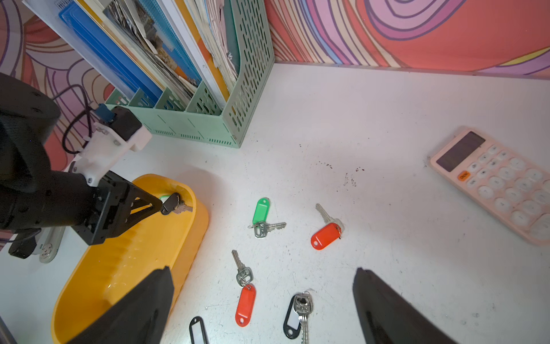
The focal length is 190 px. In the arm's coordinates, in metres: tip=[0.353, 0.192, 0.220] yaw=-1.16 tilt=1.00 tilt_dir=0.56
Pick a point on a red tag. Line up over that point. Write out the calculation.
Red tag: pixel (245, 306)
Spot straight below the gripper: (299, 287)
Gap right in the picture ≈ -0.079 m
Gap up in the picture ≈ -0.023 m
Picture right, in the arm's axes = (cos(yaw), sin(yaw)) = (cos(-1.16), sin(-1.16)) = (0.399, -0.917)
Picture up, in the arm's axes = (-sin(yaw), cos(yaw)) = (0.917, 0.399)
Move = gap right · picture right + gap up · picture up = -0.079 · (0.399, -0.917) + (-0.023) · (0.917, 0.399) = (-0.053, 0.063) m
Goal = tip + move = (0.353, 0.192) + (-0.053, 0.063) = (0.300, 0.255) m
Length of the move = √((-0.053)² + 0.063²) = 0.082 m
Already lined up (within 0.02 m)? 0.082 ≥ 0.02, so no
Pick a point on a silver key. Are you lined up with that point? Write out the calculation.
Silver key: pixel (245, 277)
Spot straight below the gripper: (299, 287)
Gap right in the picture ≈ -0.081 m
Gap up in the picture ≈ 0.011 m
Picture right, in the arm's axes = (cos(yaw), sin(yaw)) = (cos(-1.16), sin(-1.16)) = (0.399, -0.917)
Picture up, in the arm's axes = (-sin(yaw), cos(yaw)) = (0.917, 0.399)
Move = gap right · picture right + gap up · picture up = -0.081 · (0.399, -0.917) + 0.011 · (0.917, 0.399) = (-0.022, 0.079) m
Goal = tip + move = (0.353, 0.192) + (-0.022, 0.079) = (0.331, 0.271) m
Length of the move = √((-0.022)² + 0.079²) = 0.082 m
Lined up (within 0.02 m)? 0.082 ≥ 0.02, so no
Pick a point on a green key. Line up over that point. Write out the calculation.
Green key: pixel (262, 207)
Spot straight below the gripper: (299, 287)
Gap right in the picture ≈ -0.054 m
Gap up in the picture ≈ 0.113 m
Picture right, in the arm's axes = (cos(yaw), sin(yaw)) = (cos(-1.16), sin(-1.16)) = (0.399, -0.917)
Picture up, in the arm's axes = (-sin(yaw), cos(yaw)) = (0.917, 0.399)
Move = gap right · picture right + gap up · picture up = -0.054 · (0.399, -0.917) + 0.113 · (0.917, 0.399) = (0.082, 0.095) m
Goal = tip + move = (0.353, 0.192) + (0.082, 0.095) = (0.435, 0.287) m
Length of the move = √(0.082² + 0.095²) = 0.125 m
Already lined up (within 0.02 m)? 0.125 ≥ 0.02, so no
